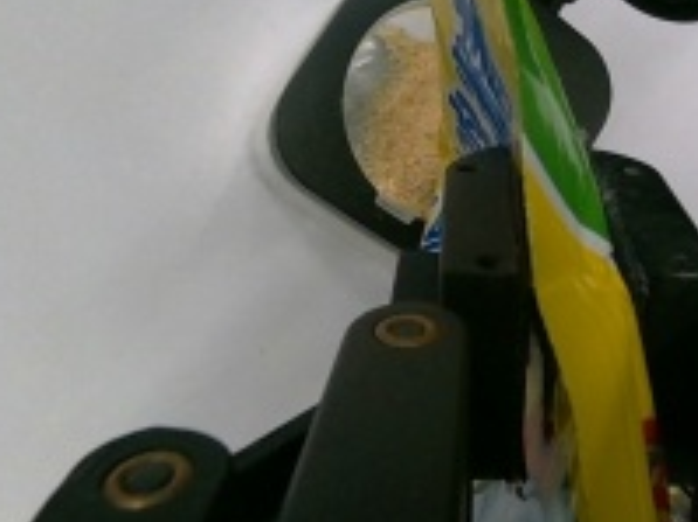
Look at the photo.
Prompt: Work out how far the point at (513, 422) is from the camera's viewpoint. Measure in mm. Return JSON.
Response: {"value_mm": 83}

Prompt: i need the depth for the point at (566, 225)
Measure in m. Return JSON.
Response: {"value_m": 0.079}

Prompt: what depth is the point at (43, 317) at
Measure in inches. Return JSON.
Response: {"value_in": 9.9}

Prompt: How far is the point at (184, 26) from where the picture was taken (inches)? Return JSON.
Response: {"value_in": 9.9}

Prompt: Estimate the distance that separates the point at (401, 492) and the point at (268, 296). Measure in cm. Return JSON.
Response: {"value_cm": 20.9}

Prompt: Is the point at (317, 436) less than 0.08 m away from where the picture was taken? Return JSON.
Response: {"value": true}

